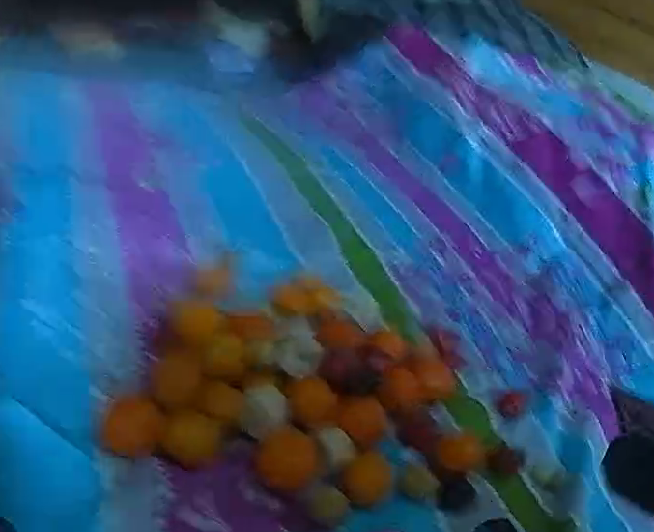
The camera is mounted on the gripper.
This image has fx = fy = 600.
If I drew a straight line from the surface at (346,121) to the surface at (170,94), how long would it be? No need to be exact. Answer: 33 centimetres
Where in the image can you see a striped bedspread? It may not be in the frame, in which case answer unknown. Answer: (437,223)
